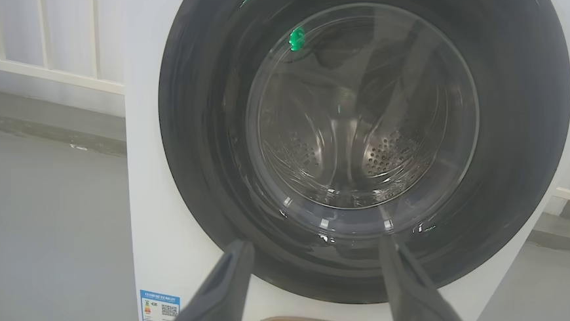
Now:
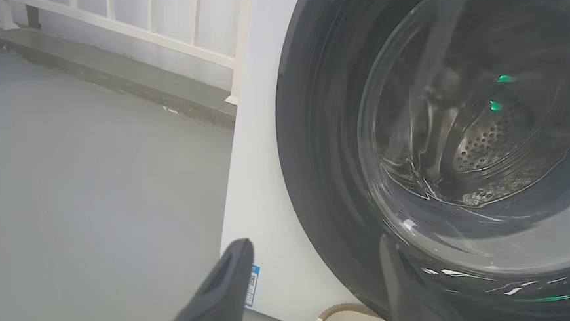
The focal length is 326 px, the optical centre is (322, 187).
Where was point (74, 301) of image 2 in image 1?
out of view
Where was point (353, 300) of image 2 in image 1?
[279, 312]
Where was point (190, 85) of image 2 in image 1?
[99, 120]
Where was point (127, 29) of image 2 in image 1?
[21, 68]
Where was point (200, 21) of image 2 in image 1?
[101, 53]
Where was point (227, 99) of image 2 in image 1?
hidden
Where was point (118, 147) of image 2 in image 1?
[19, 194]
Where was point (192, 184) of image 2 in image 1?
[108, 222]
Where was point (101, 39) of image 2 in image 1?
out of view
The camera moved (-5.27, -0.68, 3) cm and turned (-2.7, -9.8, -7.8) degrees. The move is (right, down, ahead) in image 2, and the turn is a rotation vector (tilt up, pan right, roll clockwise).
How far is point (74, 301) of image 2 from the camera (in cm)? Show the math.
Match in image 1: out of view, so can't triangulate
Depth by eye ≈ 52.3 cm
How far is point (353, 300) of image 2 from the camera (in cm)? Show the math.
Match in image 1: (279, 312)
Lens distortion: small
Without the rotation = (279, 312) rotated by (2.7, 9.8, 7.8) degrees = (320, 290)
Shift in x = 320 − 353 = -33 px
Pixels from centre = 320 − 322 = -2 px
Depth = (focal length × move right − pixels from centre × move ahead) / shift = (326 × (-5.27) − (-2) × 3) / (-33) = (-1718.02 − (-6)) / (-33) = -1712.02 / (-33) = 51.9 cm
